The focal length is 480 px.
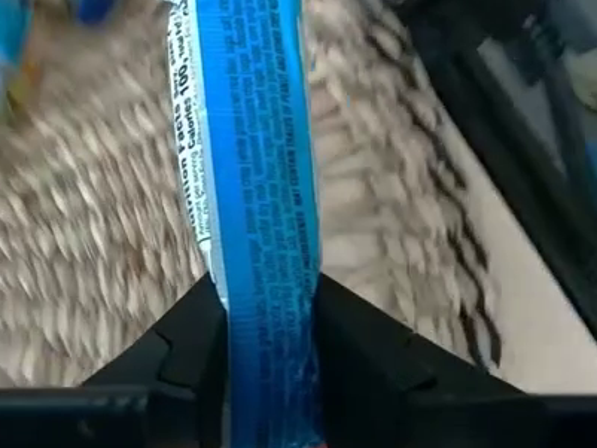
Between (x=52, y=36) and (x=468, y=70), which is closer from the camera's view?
(x=52, y=36)

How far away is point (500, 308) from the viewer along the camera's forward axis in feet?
0.505

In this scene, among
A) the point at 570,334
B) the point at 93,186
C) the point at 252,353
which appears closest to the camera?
the point at 252,353

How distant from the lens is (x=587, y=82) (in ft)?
0.560

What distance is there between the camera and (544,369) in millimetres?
155

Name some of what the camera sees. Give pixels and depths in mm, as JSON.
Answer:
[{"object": "bright blue bar", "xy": [258, 136], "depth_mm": 96}]

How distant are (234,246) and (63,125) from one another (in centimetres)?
8.5

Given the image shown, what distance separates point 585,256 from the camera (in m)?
0.162

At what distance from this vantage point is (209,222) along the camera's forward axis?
3.59 inches

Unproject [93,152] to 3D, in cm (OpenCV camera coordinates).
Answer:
(-6.3, -2.2, 13.9)

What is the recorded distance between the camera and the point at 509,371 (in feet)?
0.498

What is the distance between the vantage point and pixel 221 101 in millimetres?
95

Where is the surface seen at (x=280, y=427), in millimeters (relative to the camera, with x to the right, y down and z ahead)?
(-4, 37, 88)

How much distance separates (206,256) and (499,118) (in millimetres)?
117

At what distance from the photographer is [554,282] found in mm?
160

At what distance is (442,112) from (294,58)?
7.5 centimetres

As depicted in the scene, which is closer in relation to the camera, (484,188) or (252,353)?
(252,353)

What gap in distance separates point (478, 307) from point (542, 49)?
0.078m
